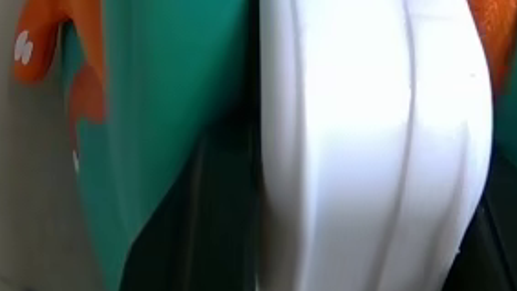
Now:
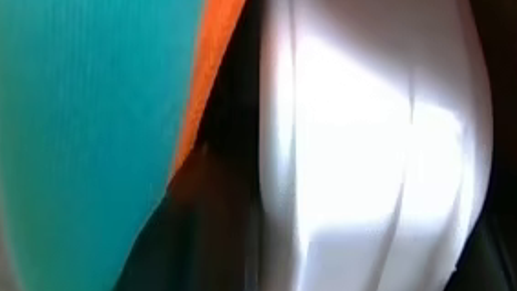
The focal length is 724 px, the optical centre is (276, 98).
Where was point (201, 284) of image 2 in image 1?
on the gripper
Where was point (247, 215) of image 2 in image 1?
on the gripper
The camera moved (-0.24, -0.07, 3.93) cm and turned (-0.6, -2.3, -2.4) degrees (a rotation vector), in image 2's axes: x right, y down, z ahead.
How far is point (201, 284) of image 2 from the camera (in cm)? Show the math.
Same point in image 1: it moves with the camera, so can't triangulate
Estimated depth ~ 8.1 cm
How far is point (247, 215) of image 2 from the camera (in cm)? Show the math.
Same point in image 1: it moves with the camera, so can't triangulate
Estimated depth ~ 9.2 cm
